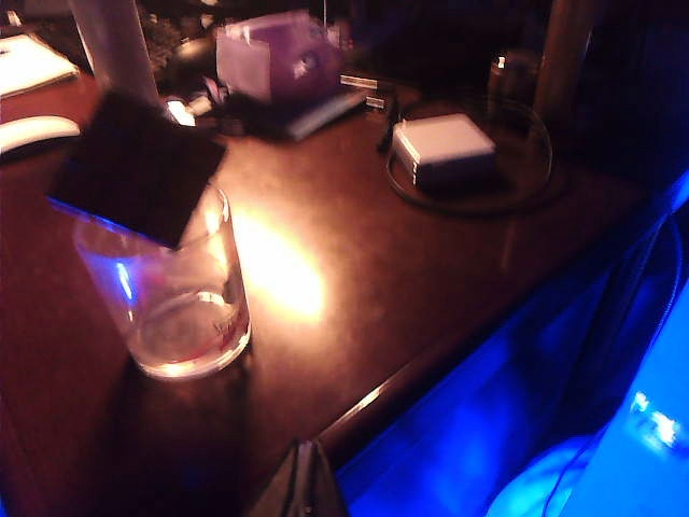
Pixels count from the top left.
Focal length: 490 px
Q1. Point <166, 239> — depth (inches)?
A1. 8.9 in

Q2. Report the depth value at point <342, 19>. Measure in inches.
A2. 29.1 in

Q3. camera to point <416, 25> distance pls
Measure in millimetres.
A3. 760 mm

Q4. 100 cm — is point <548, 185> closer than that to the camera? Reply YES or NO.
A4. YES

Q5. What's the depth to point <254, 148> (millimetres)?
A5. 532 mm

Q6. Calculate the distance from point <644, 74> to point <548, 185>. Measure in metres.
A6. 0.159 m

